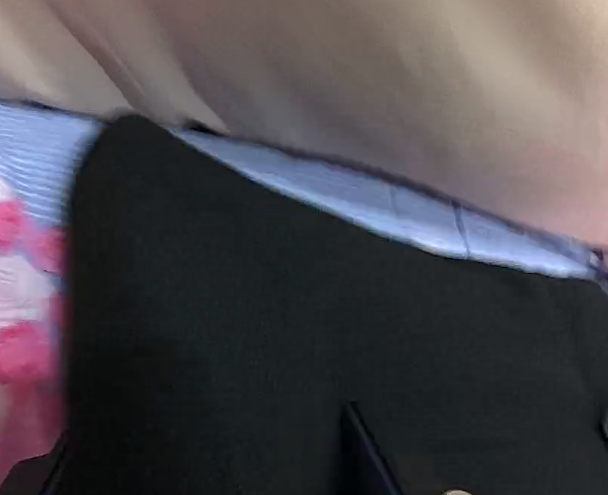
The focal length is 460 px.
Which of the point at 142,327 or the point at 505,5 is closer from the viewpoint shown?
the point at 142,327

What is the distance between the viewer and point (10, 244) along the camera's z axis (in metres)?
0.153

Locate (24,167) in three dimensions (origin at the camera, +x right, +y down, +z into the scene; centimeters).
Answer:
(-12.9, -4.1, 18.7)

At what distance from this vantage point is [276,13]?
0.625 ft

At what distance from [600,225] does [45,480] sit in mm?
444

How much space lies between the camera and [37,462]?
7.5 cm

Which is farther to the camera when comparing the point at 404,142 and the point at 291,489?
the point at 404,142

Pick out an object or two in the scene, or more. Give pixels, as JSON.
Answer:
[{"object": "black pants", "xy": [291, 375]}]

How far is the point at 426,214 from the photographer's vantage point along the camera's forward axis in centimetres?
32.9

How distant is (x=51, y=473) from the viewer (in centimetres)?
7.2

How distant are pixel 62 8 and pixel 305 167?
6.85 inches

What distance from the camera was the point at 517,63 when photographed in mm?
200

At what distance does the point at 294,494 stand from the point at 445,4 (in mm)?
192

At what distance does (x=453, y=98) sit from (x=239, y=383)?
18.9 centimetres

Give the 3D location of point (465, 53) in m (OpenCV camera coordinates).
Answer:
(0.080, -0.092, 0.199)

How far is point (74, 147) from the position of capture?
0.706 feet

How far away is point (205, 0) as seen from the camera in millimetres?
186

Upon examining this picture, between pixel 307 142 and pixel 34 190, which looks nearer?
pixel 34 190
